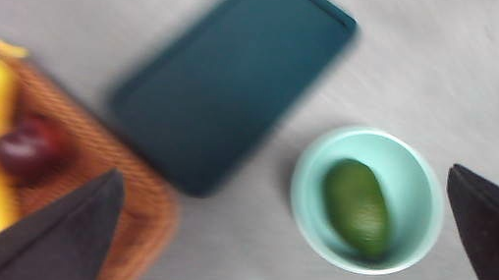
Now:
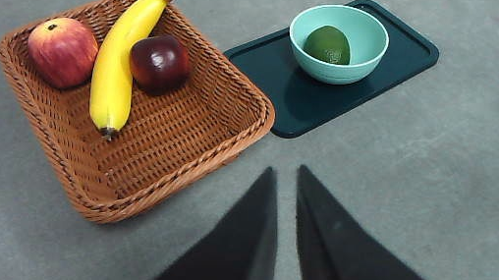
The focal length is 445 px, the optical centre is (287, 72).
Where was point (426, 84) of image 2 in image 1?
[349, 79]
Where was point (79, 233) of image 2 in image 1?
out of view
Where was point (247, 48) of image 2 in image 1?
[133, 79]
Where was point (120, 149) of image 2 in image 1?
hidden
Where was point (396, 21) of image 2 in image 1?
out of view
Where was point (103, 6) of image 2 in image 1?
out of view
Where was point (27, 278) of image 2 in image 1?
out of view
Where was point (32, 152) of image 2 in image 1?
out of view
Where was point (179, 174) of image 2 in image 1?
out of view
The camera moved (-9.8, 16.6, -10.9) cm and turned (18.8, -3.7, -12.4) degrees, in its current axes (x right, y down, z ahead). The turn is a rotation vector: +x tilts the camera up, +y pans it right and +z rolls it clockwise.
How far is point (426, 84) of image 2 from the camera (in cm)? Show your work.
In image 1: (349, 79)
Lens distortion: small
With the camera's turn undone = (349, 79) rotated by (-18.8, 3.7, 12.4) degrees = (364, 249)
Parallax in y = 249 - 84 = 165 px
Pixels from centre = 249 - 72 = 177 px
Depth = (focal length * move down - pixels from centre * move ahead) / parallax = (445 * 16.6 - 177 * (-10.9)) / 165 = (7387 - (-1929.3)) / 165 = 9316.3 / 165 = 56.5 cm
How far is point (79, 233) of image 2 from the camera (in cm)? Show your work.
In image 1: out of view, so can't triangulate
Depth ~ 40.6 cm
